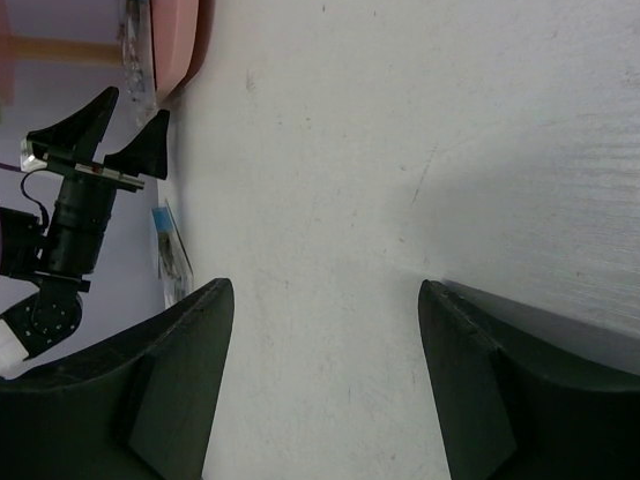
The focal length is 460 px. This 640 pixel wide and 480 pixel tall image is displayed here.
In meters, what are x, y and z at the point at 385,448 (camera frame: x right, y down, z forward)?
(0.027, 0.085, 0.187)

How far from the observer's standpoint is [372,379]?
19.1 cm

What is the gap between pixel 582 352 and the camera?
0.345ft

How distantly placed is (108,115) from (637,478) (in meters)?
0.508

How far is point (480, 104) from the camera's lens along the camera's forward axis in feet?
0.412

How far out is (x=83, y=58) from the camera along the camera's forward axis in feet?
2.033

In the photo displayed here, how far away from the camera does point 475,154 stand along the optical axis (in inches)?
5.08

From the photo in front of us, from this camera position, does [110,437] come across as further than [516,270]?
No

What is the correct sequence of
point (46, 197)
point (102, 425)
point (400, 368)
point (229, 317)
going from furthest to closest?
point (46, 197)
point (400, 368)
point (229, 317)
point (102, 425)

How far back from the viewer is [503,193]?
12.2cm

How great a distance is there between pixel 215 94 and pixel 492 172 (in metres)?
0.305

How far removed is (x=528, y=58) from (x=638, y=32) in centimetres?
2.6

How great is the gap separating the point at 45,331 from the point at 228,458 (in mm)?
237

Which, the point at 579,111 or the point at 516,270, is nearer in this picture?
the point at 579,111

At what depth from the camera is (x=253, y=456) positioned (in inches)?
14.17

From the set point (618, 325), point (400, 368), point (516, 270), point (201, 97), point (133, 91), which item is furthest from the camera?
point (133, 91)

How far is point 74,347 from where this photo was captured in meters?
0.751

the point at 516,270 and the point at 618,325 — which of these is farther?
the point at 516,270

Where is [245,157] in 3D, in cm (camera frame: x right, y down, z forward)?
(-5.2, -5.8, 31.8)

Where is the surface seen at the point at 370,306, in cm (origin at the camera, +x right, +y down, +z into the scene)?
(2.1, 2.7, 18.7)

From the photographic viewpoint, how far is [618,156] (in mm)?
93

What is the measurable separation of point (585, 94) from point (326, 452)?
0.208m

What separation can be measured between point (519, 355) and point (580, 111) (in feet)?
0.190
